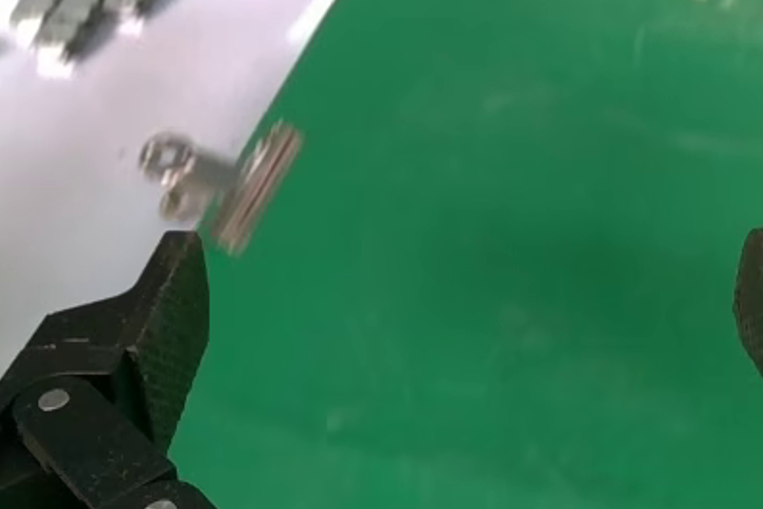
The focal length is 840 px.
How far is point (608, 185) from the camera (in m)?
0.37
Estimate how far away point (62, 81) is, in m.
0.61
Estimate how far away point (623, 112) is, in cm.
40.6
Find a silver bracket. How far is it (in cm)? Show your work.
Position in the image: (202, 179)
Opposite edges: (159, 135), (272, 196)
Apparent size = √((272 - 159)² + (196 - 135)²) = 128 px
True size ≈ 5.9 cm
Depth = focal length · true size / apparent size = 840 · 5.9 / 128 = 38.7 cm
